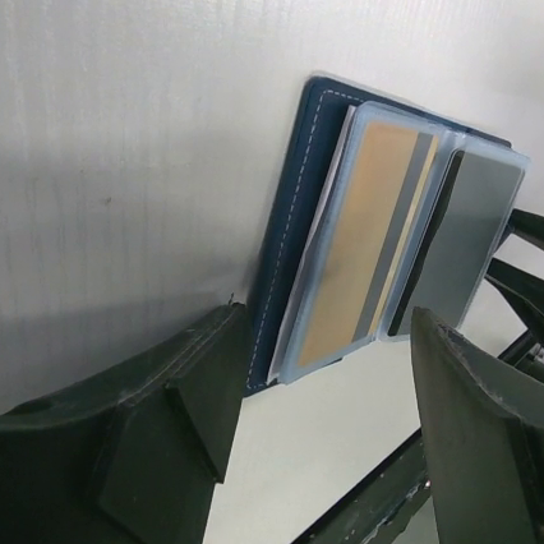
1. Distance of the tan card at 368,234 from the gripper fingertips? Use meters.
0.040 meters.
